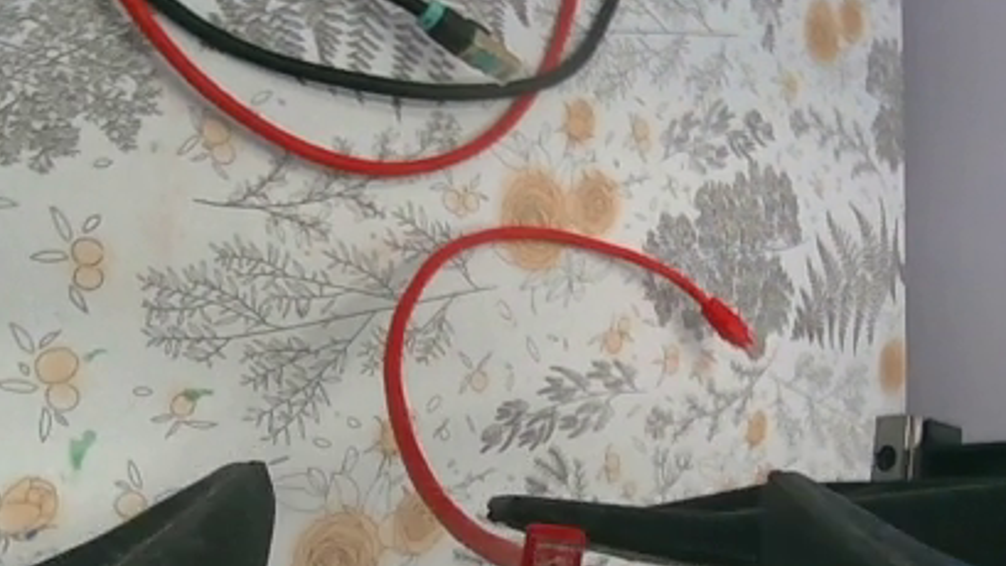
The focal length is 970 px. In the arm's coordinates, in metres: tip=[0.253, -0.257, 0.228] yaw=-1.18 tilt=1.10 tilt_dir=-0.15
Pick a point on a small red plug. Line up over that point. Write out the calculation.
Small red plug: pixel (724, 318)
Going straight down, the gripper lands at: (37, 428)
Offset right in the image ≈ 0.348 m
Offset up in the image ≈ 0.048 m
Image right, in the arm's axes = (cos(yaw), sin(yaw)) = (cos(-1.18), sin(-1.18)) = (0.381, -0.925)
Image up, in the arm's axes = (-sin(yaw), cos(yaw)) = (0.925, 0.381)
Move = offset right * image right + offset up * image up = 0.348 * (0.381, -0.925) + 0.048 * (0.925, 0.381) = (0.177, -0.304) m
Target = tip + move = (0.253, -0.257) + (0.177, -0.304) = (0.430, -0.561) m
Length of the move = sqrt(0.177^2 + (-0.304)^2) = 0.352 m
Lined up before moving (within 0.02 m)? 0.352 >= 0.02, so no
